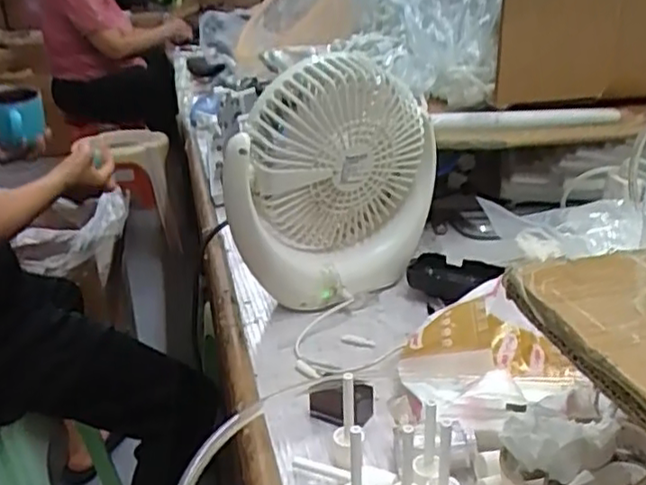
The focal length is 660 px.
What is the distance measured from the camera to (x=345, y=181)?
57.3 centimetres

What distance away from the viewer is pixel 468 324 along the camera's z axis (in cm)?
45.4

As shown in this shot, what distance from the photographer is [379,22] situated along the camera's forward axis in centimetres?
103.4

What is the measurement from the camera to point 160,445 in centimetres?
103.9

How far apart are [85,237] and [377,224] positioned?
97.3 centimetres

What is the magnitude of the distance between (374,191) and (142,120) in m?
1.968

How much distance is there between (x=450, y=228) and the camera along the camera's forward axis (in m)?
0.756

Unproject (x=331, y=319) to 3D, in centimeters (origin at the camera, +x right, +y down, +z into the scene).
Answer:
(0.7, 6.7, 57.6)

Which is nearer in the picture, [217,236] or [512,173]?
[217,236]

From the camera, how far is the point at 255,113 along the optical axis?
1.842 ft

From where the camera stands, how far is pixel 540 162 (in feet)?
2.756

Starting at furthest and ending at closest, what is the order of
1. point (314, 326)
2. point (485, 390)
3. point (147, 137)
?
point (147, 137)
point (314, 326)
point (485, 390)

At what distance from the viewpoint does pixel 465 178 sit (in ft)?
2.941

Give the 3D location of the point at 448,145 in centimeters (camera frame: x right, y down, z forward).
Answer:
(12.8, -9.9, 66.6)

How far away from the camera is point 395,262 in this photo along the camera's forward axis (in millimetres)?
620

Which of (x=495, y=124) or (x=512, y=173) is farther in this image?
(x=512, y=173)

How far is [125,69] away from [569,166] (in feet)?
7.112

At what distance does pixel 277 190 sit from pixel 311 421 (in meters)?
0.192

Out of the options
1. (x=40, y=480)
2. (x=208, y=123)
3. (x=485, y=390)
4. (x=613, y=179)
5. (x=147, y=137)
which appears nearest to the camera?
(x=485, y=390)

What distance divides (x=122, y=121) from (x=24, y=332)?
169.7 centimetres

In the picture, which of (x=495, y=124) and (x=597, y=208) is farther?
(x=495, y=124)

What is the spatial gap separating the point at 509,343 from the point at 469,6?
0.474 m

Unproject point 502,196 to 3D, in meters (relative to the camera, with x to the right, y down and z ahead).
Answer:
(0.229, -0.058, 0.830)
